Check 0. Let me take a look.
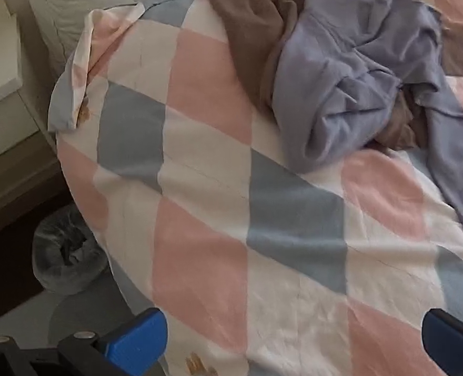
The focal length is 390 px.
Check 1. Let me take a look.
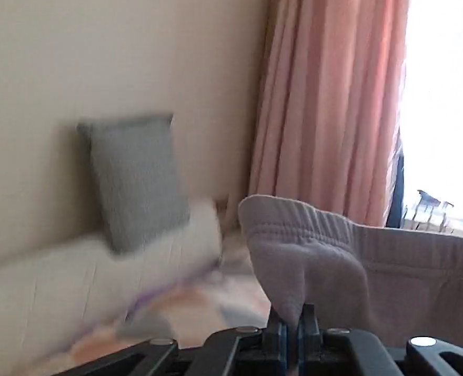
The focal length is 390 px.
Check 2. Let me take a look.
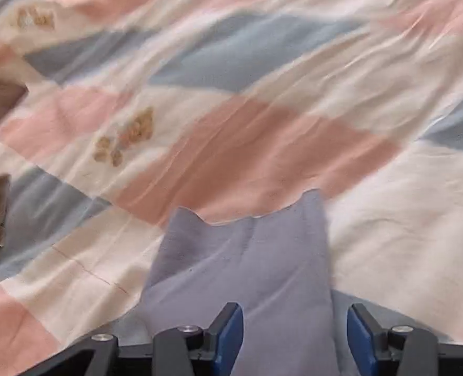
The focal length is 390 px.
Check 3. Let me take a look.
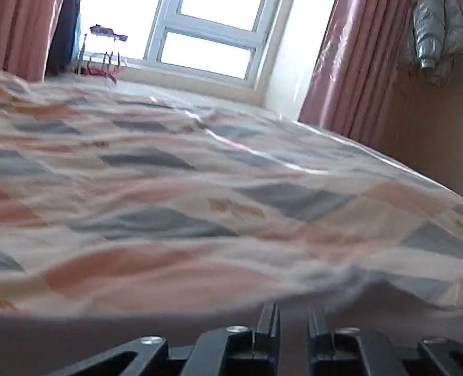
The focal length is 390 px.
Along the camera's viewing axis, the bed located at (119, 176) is 60.7 cm out.
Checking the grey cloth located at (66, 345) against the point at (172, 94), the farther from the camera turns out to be the point at (172, 94).
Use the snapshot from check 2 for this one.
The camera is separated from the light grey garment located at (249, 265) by 21.7 cm.
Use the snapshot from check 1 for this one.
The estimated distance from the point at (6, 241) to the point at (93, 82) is 53.1 cm.
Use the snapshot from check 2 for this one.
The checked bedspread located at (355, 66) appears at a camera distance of 28.8 cm.
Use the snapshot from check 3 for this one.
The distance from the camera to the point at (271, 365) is 9.1 cm.
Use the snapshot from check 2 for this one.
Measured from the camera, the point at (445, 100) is 23.8 cm away.
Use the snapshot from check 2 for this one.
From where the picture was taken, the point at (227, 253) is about 23.2 cm away.
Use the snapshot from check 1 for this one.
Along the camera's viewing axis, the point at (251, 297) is 100.8 cm out.
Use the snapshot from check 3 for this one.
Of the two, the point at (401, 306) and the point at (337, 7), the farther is the point at (337, 7).
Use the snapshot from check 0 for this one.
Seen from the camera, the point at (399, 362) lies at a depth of 35.7 cm.
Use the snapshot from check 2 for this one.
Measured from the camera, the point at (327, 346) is 16.8 cm away.
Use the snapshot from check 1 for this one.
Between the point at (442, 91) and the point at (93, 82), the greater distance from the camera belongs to the point at (442, 91).
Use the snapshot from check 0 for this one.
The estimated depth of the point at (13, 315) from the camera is 98.7 cm.
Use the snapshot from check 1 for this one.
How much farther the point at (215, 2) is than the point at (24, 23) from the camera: 72.0 cm.
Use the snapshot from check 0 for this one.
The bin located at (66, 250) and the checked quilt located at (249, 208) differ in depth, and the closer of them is the checked quilt.
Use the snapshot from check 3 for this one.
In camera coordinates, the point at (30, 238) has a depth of 36.1 cm.
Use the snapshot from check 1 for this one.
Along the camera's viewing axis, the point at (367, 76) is 171.4 cm out.
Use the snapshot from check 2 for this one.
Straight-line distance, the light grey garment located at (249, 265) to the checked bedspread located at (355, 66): 17.9 cm.
